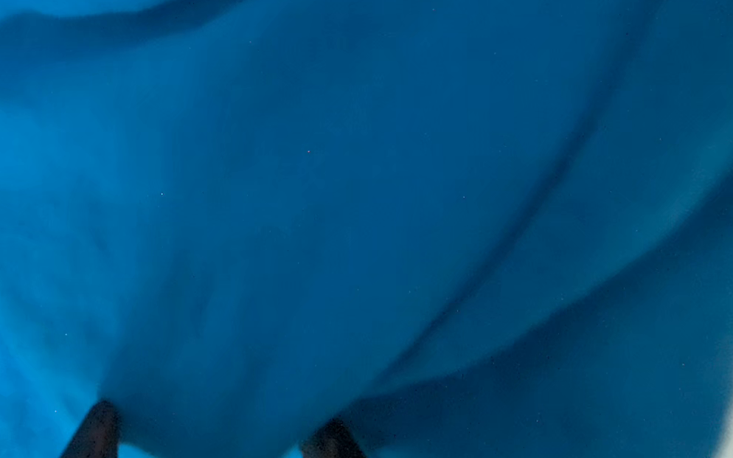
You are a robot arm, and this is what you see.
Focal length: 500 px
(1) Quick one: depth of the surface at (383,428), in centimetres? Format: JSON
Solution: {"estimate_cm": 10.7}
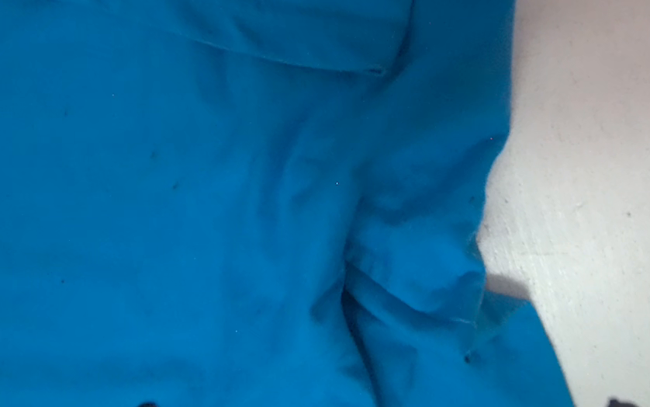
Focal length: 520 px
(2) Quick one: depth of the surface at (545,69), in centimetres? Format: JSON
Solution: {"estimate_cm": 17.1}
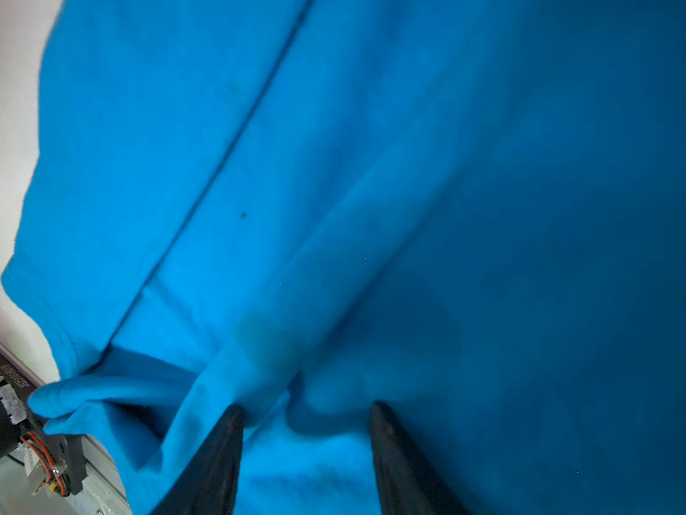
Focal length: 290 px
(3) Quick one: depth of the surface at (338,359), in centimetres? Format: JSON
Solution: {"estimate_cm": 9.5}
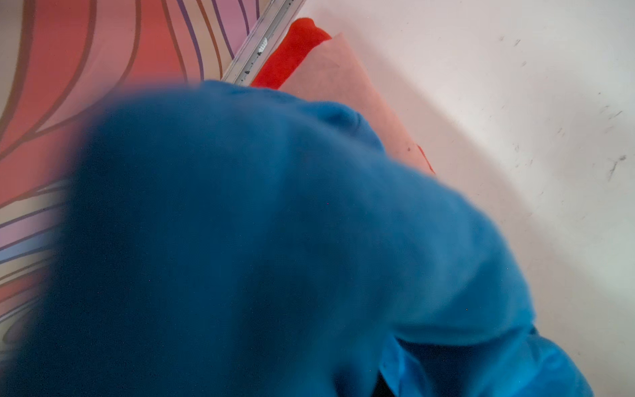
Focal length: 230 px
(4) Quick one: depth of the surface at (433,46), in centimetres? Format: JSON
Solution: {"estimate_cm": 19.8}
